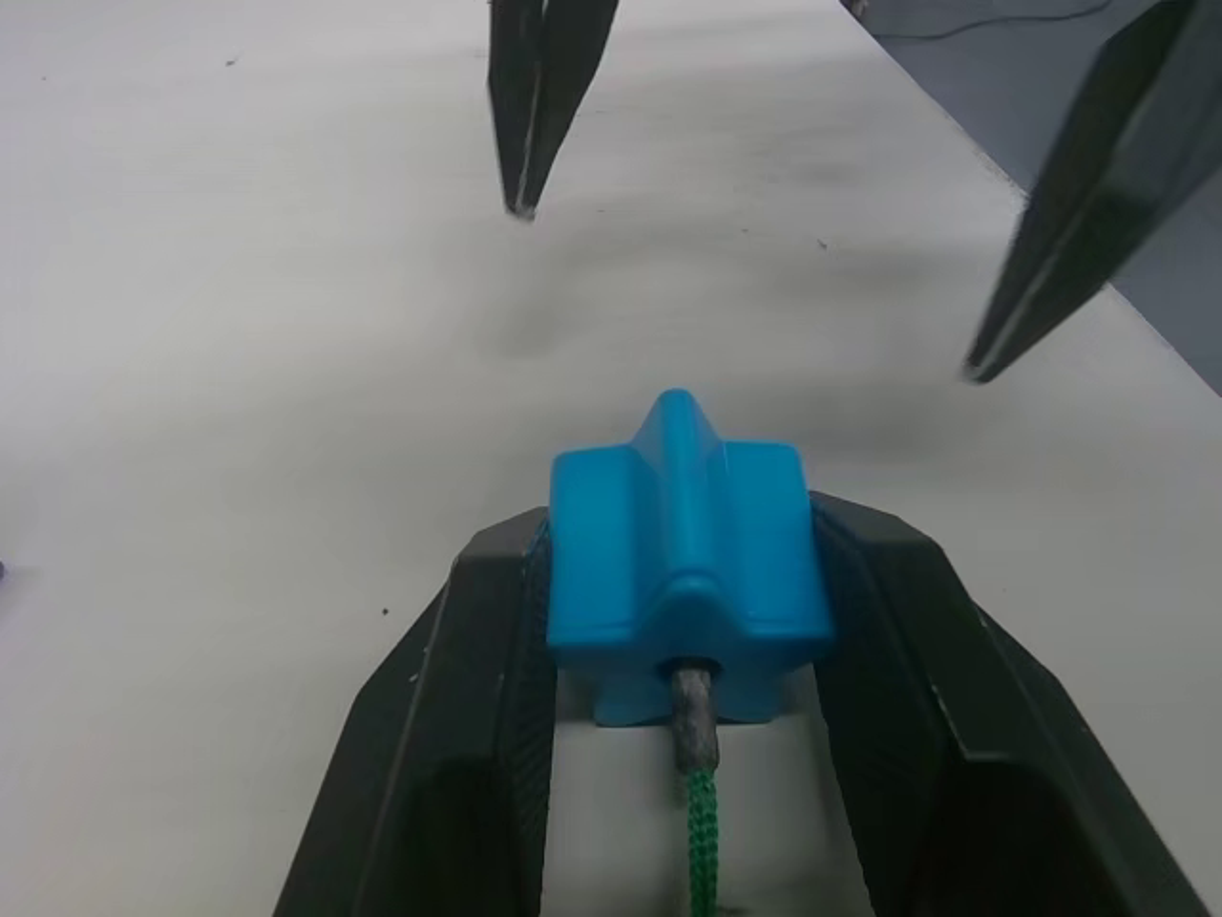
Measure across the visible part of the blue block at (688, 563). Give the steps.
Physical size ≈ 3.1 cm
Opposite edges: (684, 390), (691, 659)
Size in pixels = sqrt((691 - 684)^2 + (659 - 390)^2) = 269 px
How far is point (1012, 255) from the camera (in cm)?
10.0
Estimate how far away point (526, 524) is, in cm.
8.7
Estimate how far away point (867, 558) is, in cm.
7.3
